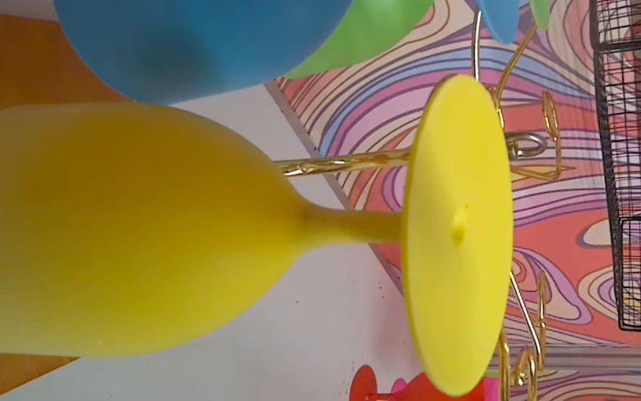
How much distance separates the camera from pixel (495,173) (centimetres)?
Roughly 14.7 cm
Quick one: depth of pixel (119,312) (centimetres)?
Roughly 17.0 cm
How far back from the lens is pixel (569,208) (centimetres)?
Roughly 66.8 cm
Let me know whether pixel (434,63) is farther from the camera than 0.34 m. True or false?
True
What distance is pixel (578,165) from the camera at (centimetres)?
Roughly 60.5 cm
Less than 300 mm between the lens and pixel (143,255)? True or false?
True
